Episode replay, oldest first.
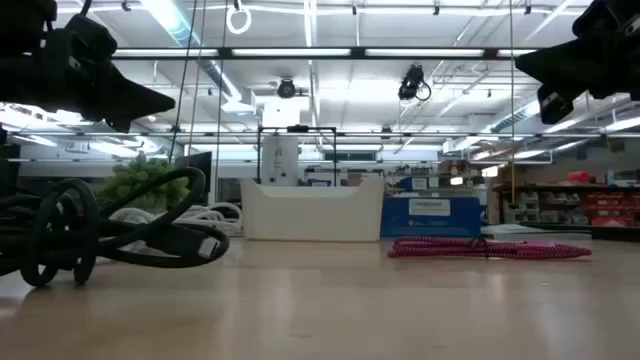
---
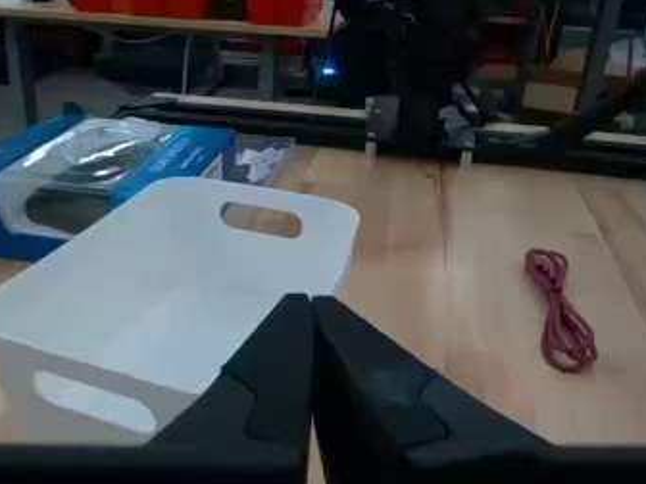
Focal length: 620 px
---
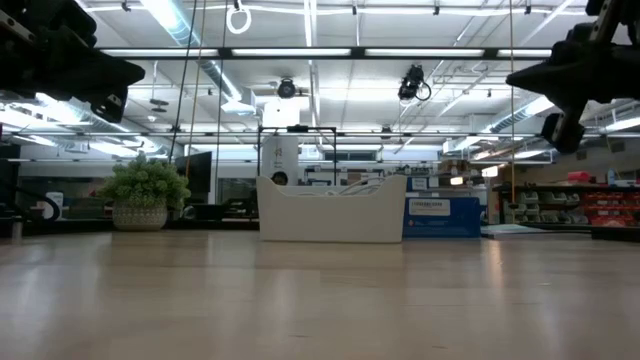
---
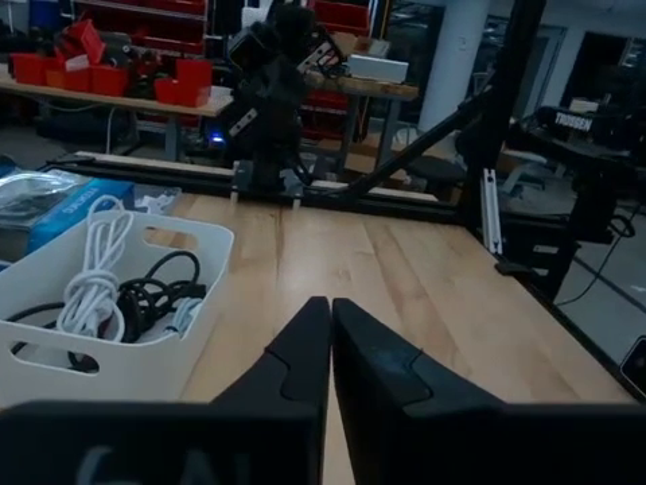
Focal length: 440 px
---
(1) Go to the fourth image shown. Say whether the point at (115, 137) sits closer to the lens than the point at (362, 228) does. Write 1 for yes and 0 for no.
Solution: 0
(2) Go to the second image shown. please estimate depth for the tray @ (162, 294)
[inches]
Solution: 15.8
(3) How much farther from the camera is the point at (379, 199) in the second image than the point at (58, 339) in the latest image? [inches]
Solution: 15.0
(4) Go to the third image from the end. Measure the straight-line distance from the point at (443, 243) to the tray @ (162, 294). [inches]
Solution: 10.0
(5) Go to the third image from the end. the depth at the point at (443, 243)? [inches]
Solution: 21.4
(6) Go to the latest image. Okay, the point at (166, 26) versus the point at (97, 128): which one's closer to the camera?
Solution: point at (97, 128)
